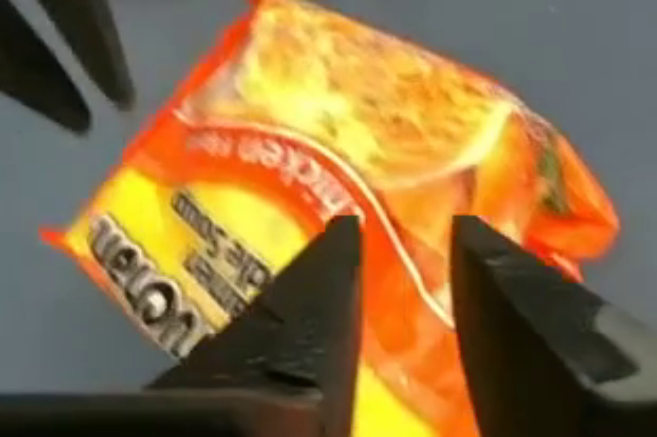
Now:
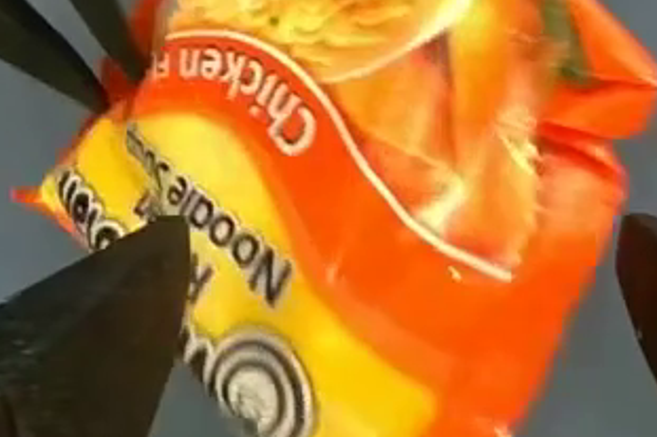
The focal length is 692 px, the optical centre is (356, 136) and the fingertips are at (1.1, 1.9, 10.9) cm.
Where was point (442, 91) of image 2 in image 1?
[462, 206]
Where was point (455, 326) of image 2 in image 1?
[456, 384]
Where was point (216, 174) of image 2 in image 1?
[272, 245]
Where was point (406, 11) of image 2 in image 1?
[444, 144]
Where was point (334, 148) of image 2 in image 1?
[380, 239]
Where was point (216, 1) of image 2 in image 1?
[279, 102]
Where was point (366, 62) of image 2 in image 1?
[409, 177]
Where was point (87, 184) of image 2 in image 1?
[132, 239]
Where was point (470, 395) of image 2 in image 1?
out of view
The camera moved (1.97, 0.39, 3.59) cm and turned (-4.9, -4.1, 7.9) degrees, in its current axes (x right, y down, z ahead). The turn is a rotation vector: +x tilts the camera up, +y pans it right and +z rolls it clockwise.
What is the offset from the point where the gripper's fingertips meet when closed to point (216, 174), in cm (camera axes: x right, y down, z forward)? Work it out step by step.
Same point in image 1: (272, 245)
Lens distortion: small
Without the rotation = (272, 245) rotated by (4.9, 4.1, -7.9) degrees = (334, 192)
Parallax in x = 334 - 216 = 118 px
Pixels from centre = 334 - 356 = -22 px
Depth = (focal length * move right - pixels from centre * move ahead) / parallax = (692 * 1.97 - (-22) * 3.59) / 118 = (1363.24 - (-78.98)) / 118 = 1442.22 / 118 = 12.2 cm
Right of the camera = (x - centre x) * depth / focal length = (216 - 356) * 12.2 / 692 = -2.5 cm
Down from the camera = (y - centre y) * depth / focal length = (174 - 136) * 12.2 / 692 = 0.7 cm
From the fingertips = (right, down, depth) - fingertips = (-2.5, 0.7, 12.2) - (1.1, 1.9, 10.9) = (-3.6, -1.2, 1.3) cm
Between the fingers? no
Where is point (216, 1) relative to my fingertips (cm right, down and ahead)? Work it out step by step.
Same point in image 1: (279, 102)
Lens distortion: small
Without the rotation = (279, 102) rotated by (4.9, 4.1, -7.9) degrees = (320, 50)
Parallax in x = 320 - 216 = 104 px
Pixels from centre = 320 - 356 = -36 px
Depth = (focal length * move right - pixels from centre * move ahead) / parallax = (692 * 1.97 - (-36) * 3.59) / 104 = (1363.24 - (-129.24)) / 104 = 1492.48 / 104 = 14.4 cm
Right of the camera = (x - centre x) * depth / focal length = (216 - 356) * 14.4 / 692 = -2.9 cm
Down from the camera = (y - centre y) * depth / focal length = (1 - 136) * 14.4 / 692 = -2.8 cm
From the fingertips = (right, down, depth) - fingertips = (-2.9, -2.8, 14.4) - (1.1, 1.9, 10.9) = (-4.0, -4.7, 3.5) cm
Between the fingers? no
